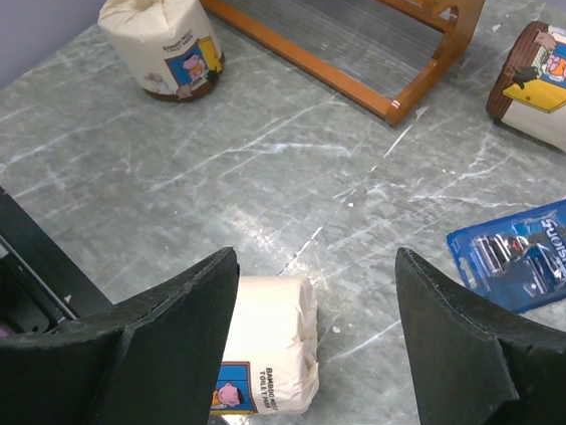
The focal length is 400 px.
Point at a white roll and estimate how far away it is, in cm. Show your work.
Location: (268, 376)
Opposite edges: (264, 277), (264, 413)
Apparent span = 413 - 277 = 136 px
Actual span: about 10.7 cm
Distance from the camera = focal length * actual span / apparent span = 400 * 10.7 / 136 = 31.5 cm
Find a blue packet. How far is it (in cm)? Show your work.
Location: (532, 258)
Opposite edges: (533, 209), (559, 300)
Apparent span = sqrt((559 - 533)^2 + (300 - 209)^2) = 95 px
Actual span: about 10.2 cm
Distance from the camera = focal length * actual span / apparent span = 400 * 10.2 / 95 = 42.9 cm
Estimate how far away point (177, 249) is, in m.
0.451
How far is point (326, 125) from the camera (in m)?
0.514
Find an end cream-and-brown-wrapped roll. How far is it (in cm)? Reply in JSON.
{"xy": [560, 79], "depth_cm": 40.6}
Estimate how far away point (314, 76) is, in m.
0.544
